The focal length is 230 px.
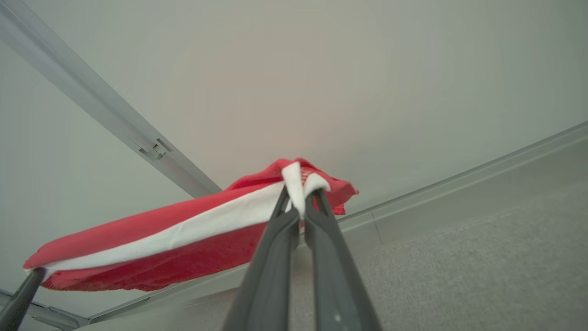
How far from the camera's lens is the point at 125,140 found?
1.442 ft

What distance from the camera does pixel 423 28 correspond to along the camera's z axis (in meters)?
0.331

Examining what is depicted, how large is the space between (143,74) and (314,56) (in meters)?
0.279

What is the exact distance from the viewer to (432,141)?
453mm

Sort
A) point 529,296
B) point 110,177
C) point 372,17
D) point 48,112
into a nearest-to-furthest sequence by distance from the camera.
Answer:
point 529,296
point 372,17
point 48,112
point 110,177

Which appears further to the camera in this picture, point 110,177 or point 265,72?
point 110,177

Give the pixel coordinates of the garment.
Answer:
(161,238)

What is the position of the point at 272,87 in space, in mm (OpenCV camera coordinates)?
(-35, -131, 378)

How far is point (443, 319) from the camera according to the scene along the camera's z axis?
168 mm

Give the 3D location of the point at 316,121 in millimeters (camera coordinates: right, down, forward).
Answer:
(43, -80, 419)

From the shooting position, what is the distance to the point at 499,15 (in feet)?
1.052

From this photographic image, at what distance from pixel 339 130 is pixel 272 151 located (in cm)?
13.9

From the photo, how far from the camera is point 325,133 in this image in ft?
1.426

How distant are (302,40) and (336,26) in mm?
54

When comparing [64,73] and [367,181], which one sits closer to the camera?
[64,73]

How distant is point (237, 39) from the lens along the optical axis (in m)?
0.333

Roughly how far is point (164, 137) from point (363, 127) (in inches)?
15.08

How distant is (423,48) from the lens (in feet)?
1.139
